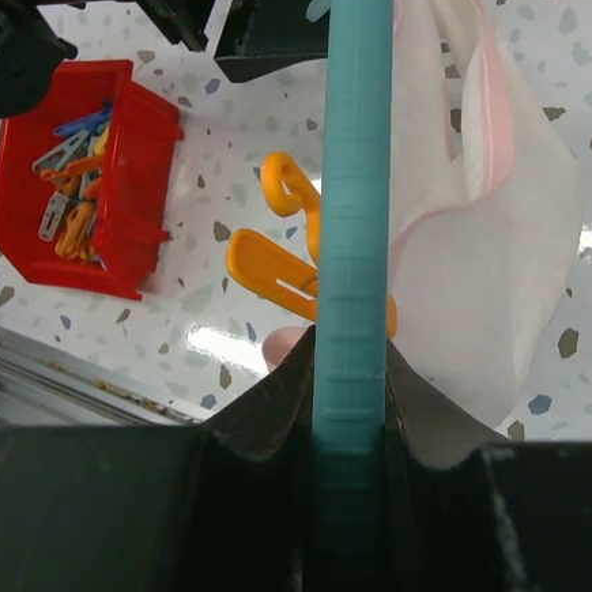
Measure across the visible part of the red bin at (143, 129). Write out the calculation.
Actual size ≈ 18.4 cm
Opposite edges: (67, 285), (103, 61)
Size in pixels = √((103 - 67)² + (285 - 61)²) = 227 px
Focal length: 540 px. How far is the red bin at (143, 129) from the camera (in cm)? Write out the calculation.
Depth = focal length · actual size / size in pixels = 540 · 18.4 / 227 = 43.8 cm
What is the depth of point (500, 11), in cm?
38.9
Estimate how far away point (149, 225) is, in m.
0.433
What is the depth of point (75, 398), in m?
0.479
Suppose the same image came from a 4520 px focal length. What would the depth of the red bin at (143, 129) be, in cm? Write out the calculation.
Depth = focal length · actual size / size in pixels = 4520 · 18.4 / 227 = 366.4 cm
